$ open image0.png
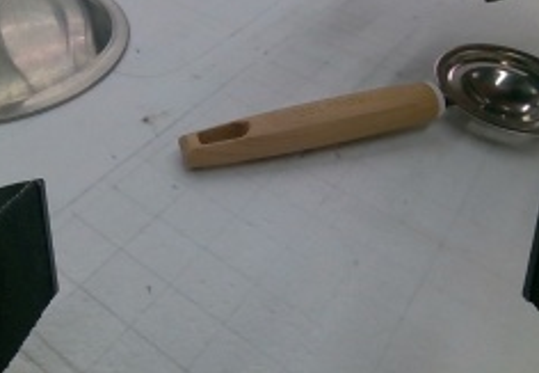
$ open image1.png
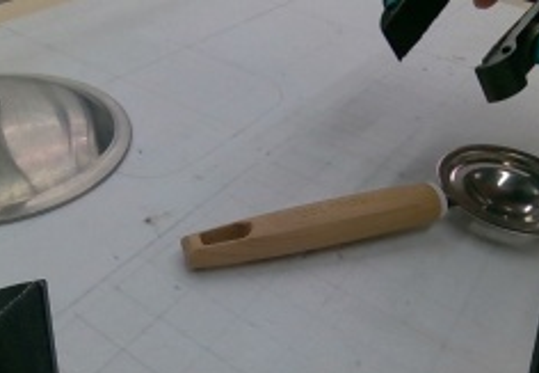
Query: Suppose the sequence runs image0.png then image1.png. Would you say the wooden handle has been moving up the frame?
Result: no
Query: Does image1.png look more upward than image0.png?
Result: yes
